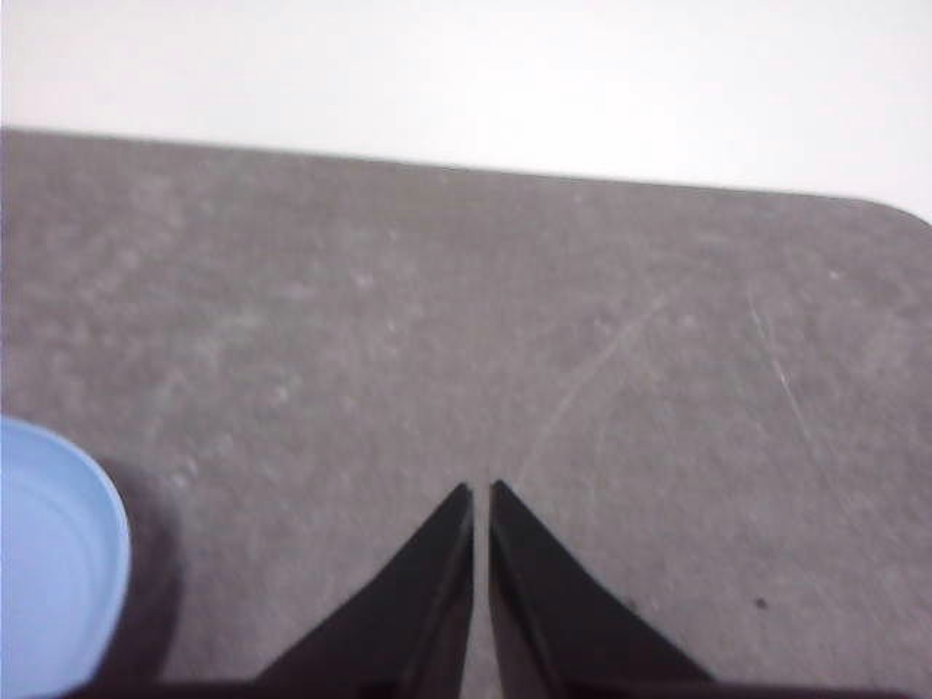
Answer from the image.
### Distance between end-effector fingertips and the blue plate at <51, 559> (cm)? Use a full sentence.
The blue plate at <51, 559> lies roughly 20.6cm from the fingertips.

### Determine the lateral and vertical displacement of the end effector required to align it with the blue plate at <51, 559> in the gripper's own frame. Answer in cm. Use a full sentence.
To line the gripper up with the blue plate at <51, 559> in its own frame, it should move 15.9cm to the left and 9.0cm down.

